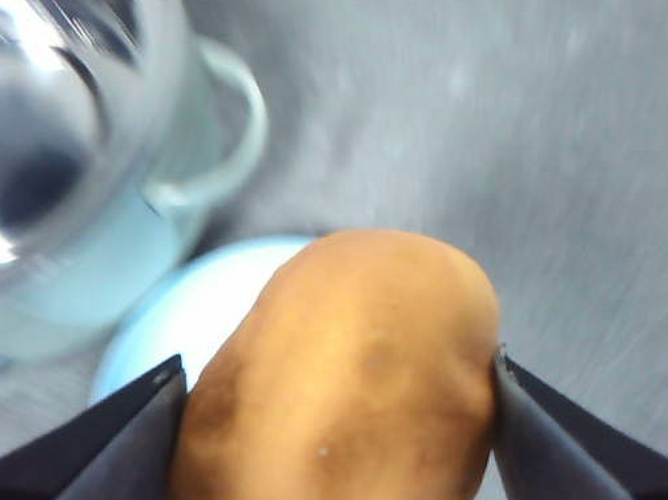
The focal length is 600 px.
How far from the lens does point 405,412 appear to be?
0.326 ft

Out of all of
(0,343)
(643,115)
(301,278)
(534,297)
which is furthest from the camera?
(643,115)

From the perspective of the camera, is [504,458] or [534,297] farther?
[534,297]

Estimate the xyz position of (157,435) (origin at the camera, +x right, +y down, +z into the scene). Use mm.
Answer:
(-32, 33, 108)

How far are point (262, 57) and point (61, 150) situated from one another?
0.13 metres

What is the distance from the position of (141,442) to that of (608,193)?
339mm

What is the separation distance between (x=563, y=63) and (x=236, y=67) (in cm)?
23.8

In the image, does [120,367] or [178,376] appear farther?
[120,367]

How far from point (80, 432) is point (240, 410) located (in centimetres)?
2.4

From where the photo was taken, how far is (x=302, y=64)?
14.54 inches

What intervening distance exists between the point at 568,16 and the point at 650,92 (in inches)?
2.79

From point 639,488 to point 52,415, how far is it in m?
0.31

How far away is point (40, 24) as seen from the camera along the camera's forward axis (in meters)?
0.31

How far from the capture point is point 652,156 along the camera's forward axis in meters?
0.37

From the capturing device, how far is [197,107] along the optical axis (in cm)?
23.7

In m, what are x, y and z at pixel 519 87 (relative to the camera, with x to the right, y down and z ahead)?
(0.116, -0.102, 0.377)

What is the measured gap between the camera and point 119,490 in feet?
0.31

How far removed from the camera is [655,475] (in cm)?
8.4

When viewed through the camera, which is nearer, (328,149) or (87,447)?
(87,447)

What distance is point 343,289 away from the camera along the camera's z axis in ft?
0.35

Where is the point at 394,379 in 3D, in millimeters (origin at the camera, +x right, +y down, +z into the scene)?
(10, 22, 100)

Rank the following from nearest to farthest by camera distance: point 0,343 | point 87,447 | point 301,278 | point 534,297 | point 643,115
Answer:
point 87,447, point 301,278, point 0,343, point 534,297, point 643,115

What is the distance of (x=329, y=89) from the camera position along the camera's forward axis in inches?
14.46
